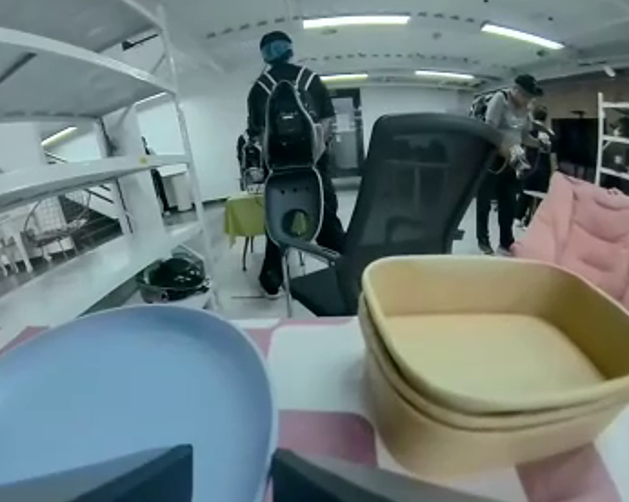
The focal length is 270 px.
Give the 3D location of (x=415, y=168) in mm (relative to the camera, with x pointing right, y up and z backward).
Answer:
(233, 191, -656)

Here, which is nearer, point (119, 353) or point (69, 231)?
point (119, 353)

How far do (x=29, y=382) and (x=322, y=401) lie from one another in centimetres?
22.8

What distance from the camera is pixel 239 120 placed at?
4730 millimetres

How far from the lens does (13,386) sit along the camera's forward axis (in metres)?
0.112

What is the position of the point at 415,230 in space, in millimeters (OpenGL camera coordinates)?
(286, 64, -811)

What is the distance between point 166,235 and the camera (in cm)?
135.3

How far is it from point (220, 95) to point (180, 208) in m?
2.150

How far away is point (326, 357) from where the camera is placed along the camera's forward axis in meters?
0.187

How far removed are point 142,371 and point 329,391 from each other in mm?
132

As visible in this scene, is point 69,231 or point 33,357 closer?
point 33,357

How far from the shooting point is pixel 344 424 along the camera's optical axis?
132 mm

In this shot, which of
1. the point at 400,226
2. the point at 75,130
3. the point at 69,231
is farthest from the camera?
the point at 75,130

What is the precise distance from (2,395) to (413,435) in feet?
0.912

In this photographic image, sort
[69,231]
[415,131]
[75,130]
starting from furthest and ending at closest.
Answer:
[75,130]
[69,231]
[415,131]

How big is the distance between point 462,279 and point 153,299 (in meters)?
1.686

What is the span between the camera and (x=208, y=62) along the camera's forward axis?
3869mm

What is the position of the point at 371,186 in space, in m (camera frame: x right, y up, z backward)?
(0.125, 0.141, -0.628)

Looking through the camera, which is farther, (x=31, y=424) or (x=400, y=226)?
(x=400, y=226)

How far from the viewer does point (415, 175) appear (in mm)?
673

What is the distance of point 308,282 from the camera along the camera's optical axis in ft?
3.515

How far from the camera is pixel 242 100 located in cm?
466.7

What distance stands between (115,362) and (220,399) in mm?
103
